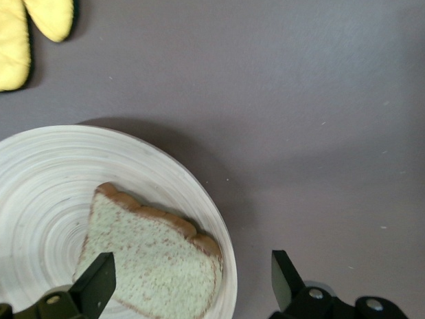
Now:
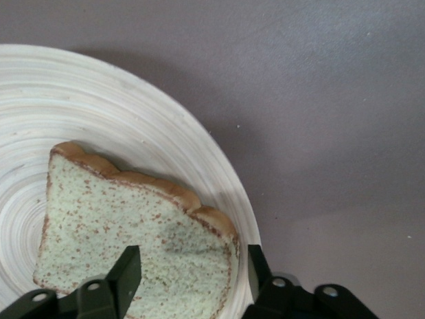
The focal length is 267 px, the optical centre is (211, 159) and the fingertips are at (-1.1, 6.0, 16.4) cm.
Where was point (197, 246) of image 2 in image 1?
[193, 262]
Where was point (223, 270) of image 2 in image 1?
[211, 280]
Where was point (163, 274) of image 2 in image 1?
[168, 282]
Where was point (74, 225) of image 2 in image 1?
[105, 243]
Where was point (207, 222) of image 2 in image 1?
[200, 246]
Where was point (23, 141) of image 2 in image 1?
[72, 182]
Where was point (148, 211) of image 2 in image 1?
[159, 236]
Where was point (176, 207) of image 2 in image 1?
[179, 235]
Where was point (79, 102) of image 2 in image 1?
[114, 160]
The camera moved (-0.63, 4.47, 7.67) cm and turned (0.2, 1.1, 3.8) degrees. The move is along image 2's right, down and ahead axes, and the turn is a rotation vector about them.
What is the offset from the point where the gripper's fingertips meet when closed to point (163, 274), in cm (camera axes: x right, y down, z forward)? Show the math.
In image 1: (168, 282)
Lens distortion: small
With the camera's turn undone = (168, 282) rotated by (-0.2, -1.1, -3.8) degrees = (171, 286)
Shift in y = 286 − 274 = 12 px
Pixels from centre = 286 − 159 = 127 px
Depth = (focal length × move down − pixels from centre × move ahead) / shift = (267 × 4.47 − 127 × 7.67) / 12 = (1193.49 − 974.09) / 12 = 219.4 / 12 = 18.3 cm
Right of the camera = (x − centre x) × depth / focal length = (163 − 211) × 18.3 / 267 = -3.3 cm
Down from the camera = (y − centre y) × depth / focal length = (274 − 159) × 18.3 / 267 = 7.9 cm
Offset = (right, down, depth) − fingertips = (-3.3, 7.9, 18.3) − (-1.1, 6.0, 16.4) = (-2.2, 1.9, 1.9) cm
Would the fingertips close on that exact spot? no
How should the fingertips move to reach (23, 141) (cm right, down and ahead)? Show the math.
In image 1: (72, 182)
Lens distortion: small
With the camera's turn undone = (72, 182) rotated by (-0.2, -1.1, -3.8) degrees = (67, 193)
Shift in y = 193 − 141 = 52 px
Pixels from centre = 193 − 159 = 34 px
Depth = (focal length × move down − pixels from centre × move ahead) / shift = (267 × 4.47 − 34 × 7.67) / 52 = (1193.49 − 260.78) / 52 = 932.71 / 52 = 17.9 cm
Right of the camera ≈ -12.8 cm
Down from the camera ≈ -1.2 cm
Offset = (right, down, depth) − fingertips = (-12.8, -1.2, 17.9) − (-1.1, 6.0, 16.4) = (-11.7, -7.2, 1.5) cm
Would the fingertips close on that exact spot? no
